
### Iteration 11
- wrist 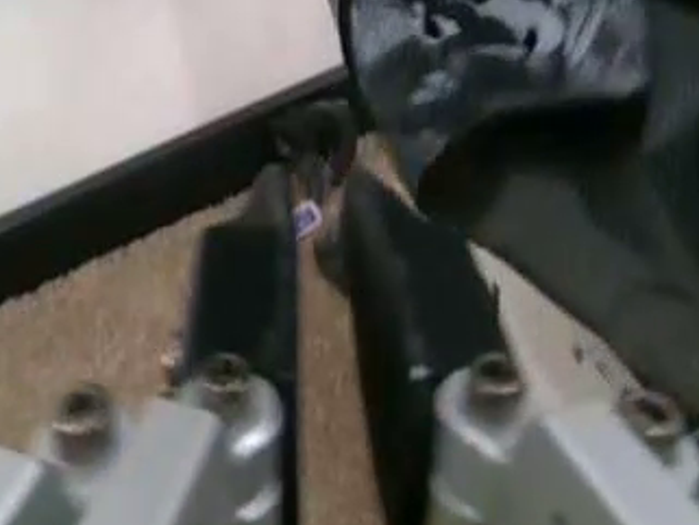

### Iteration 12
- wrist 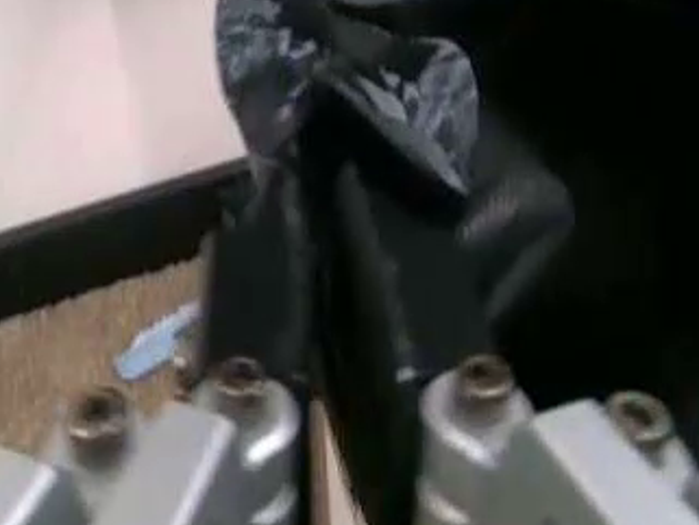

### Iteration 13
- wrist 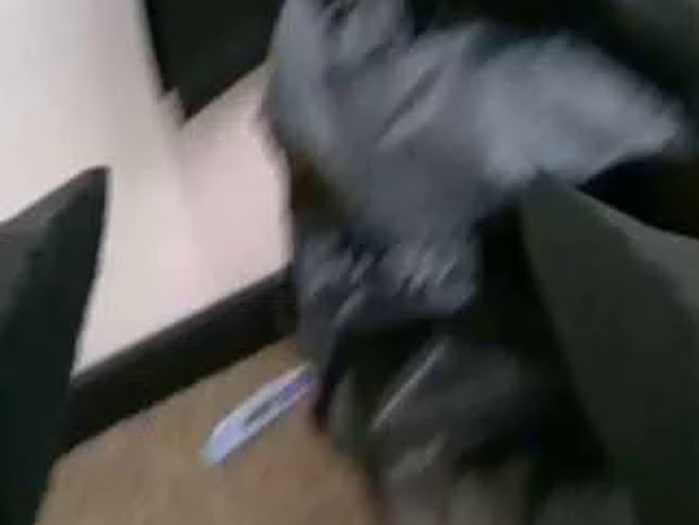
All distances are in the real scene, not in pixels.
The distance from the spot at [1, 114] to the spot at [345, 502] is 319 millimeters.
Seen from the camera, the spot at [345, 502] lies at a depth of 538 millimeters.
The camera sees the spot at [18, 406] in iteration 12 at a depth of 414 millimeters.
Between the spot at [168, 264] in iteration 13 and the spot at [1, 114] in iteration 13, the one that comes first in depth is the spot at [1, 114] in iteration 13.
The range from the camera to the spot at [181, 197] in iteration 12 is 485 millimeters.
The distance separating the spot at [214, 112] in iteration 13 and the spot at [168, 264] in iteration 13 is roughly 103 millimeters.
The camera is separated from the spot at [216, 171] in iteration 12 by 495 millimeters.
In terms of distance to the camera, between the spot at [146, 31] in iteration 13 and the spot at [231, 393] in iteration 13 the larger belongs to the spot at [231, 393] in iteration 13.
